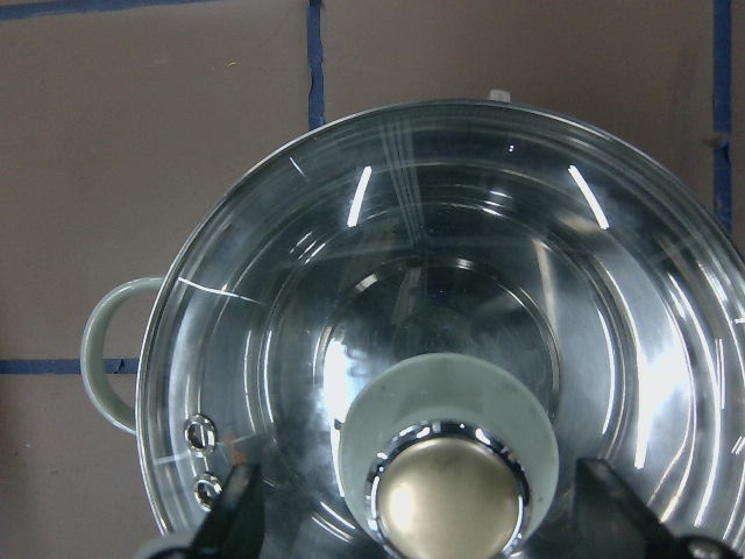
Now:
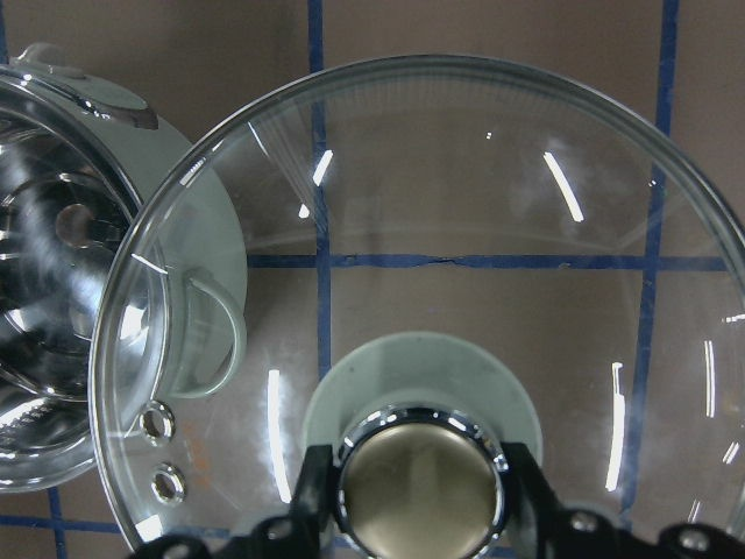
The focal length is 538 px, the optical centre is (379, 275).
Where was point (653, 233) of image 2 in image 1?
out of view
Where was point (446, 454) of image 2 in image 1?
moved
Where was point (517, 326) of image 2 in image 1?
out of view
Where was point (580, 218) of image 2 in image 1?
out of view
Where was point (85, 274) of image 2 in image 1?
hidden
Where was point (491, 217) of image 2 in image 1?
out of view
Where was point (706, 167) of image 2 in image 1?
out of view
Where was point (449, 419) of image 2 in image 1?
moved
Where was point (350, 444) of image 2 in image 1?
moved
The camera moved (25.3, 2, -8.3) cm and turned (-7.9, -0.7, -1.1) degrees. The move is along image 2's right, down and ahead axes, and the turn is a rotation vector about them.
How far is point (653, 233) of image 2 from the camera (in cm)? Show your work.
Same point in image 1: out of view, so can't triangulate
Depth ≈ 37.1 cm
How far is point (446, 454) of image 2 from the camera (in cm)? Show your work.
Same point in image 1: it moved, so can't triangulate
Depth ≈ 12.9 cm
